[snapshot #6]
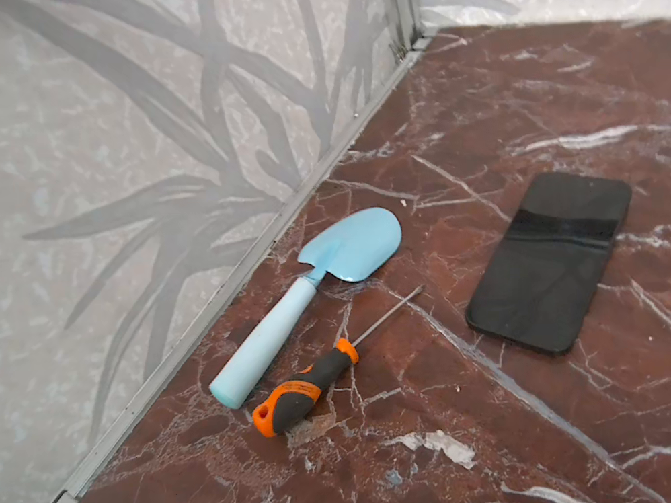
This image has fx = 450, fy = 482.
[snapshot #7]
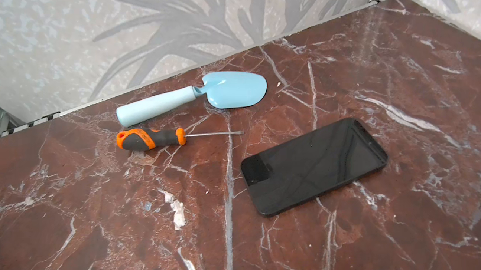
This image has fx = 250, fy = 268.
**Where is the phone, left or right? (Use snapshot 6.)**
Right

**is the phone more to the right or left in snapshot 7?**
Right

